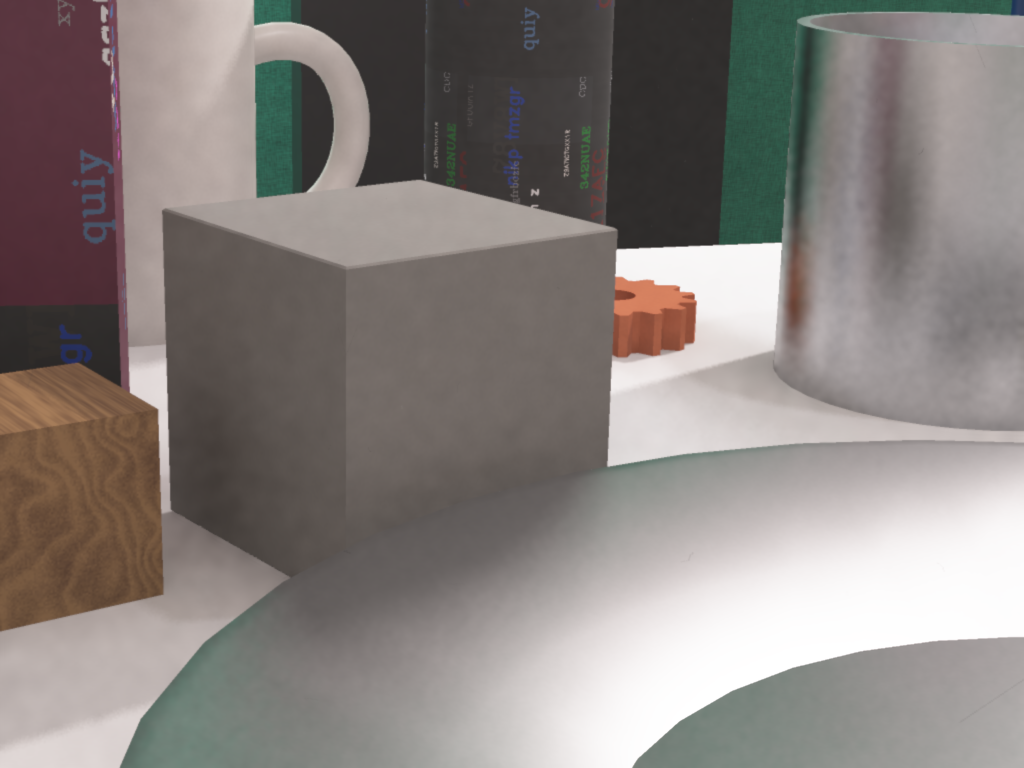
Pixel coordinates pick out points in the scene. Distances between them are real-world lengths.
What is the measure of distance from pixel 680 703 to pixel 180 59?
244mm

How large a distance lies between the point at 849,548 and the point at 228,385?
0.11m

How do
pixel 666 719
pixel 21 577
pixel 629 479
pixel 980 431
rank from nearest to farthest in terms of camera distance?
pixel 666 719, pixel 21 577, pixel 629 479, pixel 980 431

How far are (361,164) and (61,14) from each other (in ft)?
0.64

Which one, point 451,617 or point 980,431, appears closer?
point 451,617

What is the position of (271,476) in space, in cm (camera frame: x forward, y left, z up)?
(31.3, 4.1, -1.6)

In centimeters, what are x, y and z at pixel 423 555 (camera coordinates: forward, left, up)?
(28.0, 1.4, -2.6)

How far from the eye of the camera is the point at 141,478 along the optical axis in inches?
11.74

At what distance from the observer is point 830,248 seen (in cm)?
41.6

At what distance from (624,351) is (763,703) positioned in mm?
202

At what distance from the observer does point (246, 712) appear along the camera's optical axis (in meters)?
0.23

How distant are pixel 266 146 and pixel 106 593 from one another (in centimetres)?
249.8

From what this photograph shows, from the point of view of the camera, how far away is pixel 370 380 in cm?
29.4

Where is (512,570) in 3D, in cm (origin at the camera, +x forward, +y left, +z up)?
(28.2, 0.0, -2.9)

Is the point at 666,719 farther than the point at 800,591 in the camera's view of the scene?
No

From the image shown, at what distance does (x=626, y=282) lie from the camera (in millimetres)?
491

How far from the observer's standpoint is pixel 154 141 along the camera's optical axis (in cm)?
44.4

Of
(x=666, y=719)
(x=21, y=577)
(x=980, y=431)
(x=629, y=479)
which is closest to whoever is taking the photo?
(x=666, y=719)

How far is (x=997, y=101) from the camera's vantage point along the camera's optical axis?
387 mm

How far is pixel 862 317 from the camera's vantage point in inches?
16.23

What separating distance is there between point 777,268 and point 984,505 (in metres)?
0.25

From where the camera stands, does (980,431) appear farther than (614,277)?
Yes

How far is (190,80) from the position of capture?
44.6 centimetres
